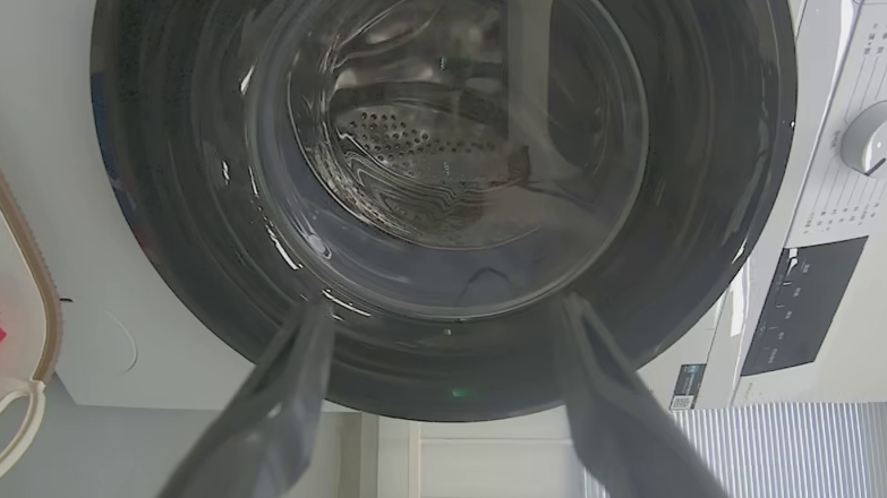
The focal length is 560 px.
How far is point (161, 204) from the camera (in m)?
0.428
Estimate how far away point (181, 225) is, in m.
0.437
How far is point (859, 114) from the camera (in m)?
0.425
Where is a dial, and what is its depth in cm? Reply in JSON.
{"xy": [877, 136], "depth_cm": 41.7}
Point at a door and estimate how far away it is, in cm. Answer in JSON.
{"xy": [176, 170], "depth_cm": 41.7}
